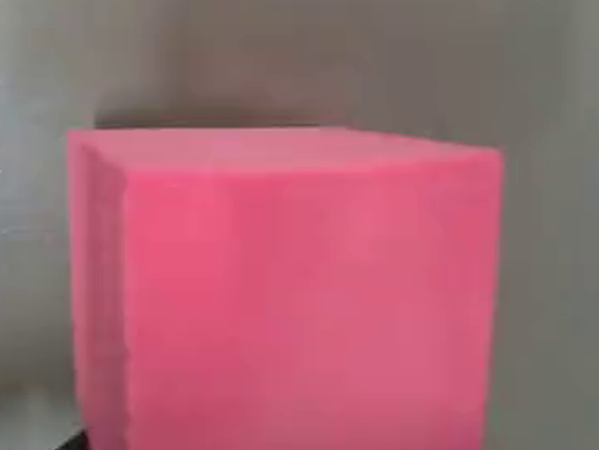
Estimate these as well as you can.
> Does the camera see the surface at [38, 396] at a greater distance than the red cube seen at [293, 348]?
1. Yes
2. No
1
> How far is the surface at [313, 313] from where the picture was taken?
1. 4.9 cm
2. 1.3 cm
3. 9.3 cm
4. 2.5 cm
3
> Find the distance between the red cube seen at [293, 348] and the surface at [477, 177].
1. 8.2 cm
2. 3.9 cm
2
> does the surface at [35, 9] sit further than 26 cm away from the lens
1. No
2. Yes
1
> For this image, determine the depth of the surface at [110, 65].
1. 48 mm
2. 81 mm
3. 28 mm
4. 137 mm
4
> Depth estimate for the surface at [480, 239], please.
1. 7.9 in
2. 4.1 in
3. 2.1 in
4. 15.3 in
2
